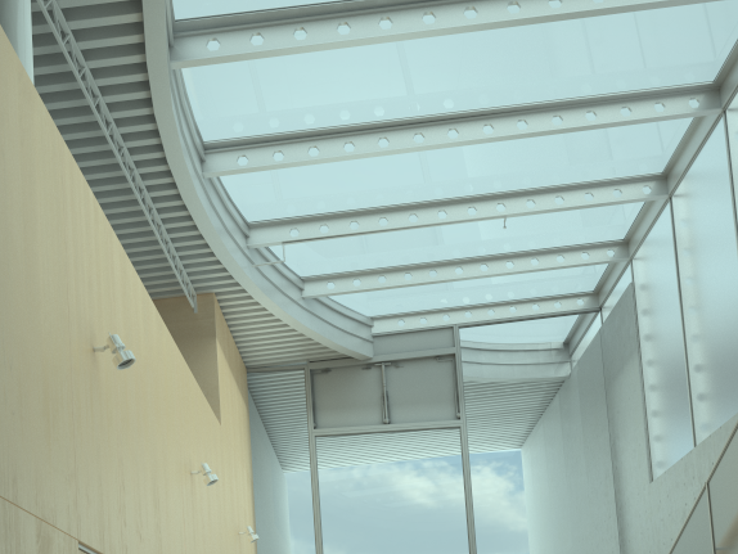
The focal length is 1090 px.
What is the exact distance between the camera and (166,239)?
10.4 metres

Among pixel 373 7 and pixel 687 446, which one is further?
pixel 687 446

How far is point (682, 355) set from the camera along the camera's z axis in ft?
36.9

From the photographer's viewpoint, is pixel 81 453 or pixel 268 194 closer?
pixel 81 453

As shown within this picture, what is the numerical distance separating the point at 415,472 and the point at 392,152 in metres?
5.39

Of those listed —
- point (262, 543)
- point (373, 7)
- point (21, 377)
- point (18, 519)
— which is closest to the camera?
point (18, 519)

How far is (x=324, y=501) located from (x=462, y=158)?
5.18 meters

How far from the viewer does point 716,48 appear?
31.6 feet

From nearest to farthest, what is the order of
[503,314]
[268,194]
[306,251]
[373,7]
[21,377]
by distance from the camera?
[21,377] → [373,7] → [268,194] → [306,251] → [503,314]

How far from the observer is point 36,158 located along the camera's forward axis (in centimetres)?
543

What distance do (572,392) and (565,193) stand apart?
3.64 metres

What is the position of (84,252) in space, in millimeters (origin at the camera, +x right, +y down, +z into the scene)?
(-1514, -106, 6139)

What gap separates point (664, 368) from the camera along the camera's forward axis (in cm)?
1191

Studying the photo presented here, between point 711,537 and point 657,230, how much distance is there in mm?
7176

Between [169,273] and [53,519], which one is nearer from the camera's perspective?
[53,519]

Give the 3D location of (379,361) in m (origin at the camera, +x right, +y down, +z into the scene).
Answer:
(0.14, 1.10, 14.68)

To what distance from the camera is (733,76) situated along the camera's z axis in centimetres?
987

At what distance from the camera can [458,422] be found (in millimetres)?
14335

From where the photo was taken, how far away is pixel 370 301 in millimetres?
14254

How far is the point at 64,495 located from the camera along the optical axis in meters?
5.07

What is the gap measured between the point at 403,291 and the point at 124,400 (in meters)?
7.63

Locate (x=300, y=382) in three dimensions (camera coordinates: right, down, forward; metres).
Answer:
(-0.91, 1.36, 14.58)

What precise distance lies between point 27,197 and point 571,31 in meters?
5.20
